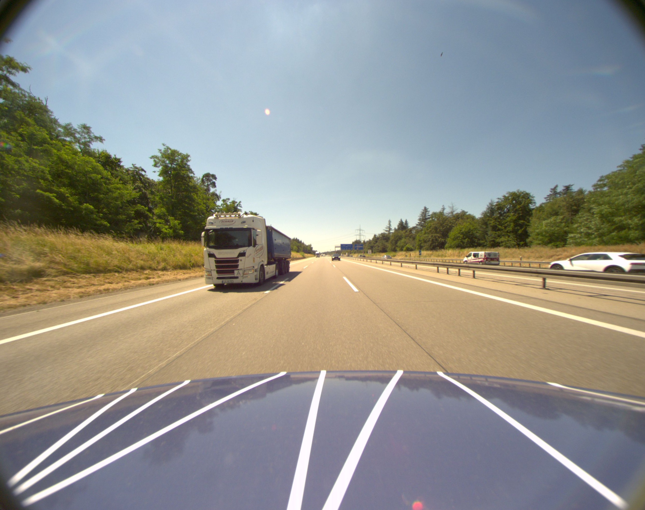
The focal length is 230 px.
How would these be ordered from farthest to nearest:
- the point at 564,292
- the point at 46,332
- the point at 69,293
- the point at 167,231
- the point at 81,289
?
the point at 167,231 > the point at 81,289 > the point at 69,293 > the point at 564,292 > the point at 46,332

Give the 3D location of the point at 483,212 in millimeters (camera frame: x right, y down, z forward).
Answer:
(53370, -14914, 75726)

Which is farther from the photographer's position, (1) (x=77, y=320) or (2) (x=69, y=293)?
(2) (x=69, y=293)

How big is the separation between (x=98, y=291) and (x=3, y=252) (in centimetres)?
353

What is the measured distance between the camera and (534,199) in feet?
186

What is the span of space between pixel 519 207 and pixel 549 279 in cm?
6482

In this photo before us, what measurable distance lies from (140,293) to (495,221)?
244ft

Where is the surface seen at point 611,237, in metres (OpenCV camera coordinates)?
(38.91, -2.65, 30.66)

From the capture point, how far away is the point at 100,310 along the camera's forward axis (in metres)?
7.81

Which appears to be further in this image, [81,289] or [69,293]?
[81,289]

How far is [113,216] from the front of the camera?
2328 cm

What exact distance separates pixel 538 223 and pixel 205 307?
64.3 metres

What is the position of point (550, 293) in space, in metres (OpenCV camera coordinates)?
(8.39, 1.35, 8.40)

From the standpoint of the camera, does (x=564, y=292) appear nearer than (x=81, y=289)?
Yes

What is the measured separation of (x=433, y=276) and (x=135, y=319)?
609 inches

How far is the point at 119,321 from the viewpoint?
250 inches

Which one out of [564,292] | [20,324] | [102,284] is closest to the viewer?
[20,324]

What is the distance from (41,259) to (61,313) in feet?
18.3

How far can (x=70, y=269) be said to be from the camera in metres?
11.1

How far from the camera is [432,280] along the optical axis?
13.0 m

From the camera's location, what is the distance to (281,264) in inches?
714

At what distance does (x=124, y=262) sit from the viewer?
46.8 feet

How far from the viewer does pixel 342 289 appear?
10780 millimetres
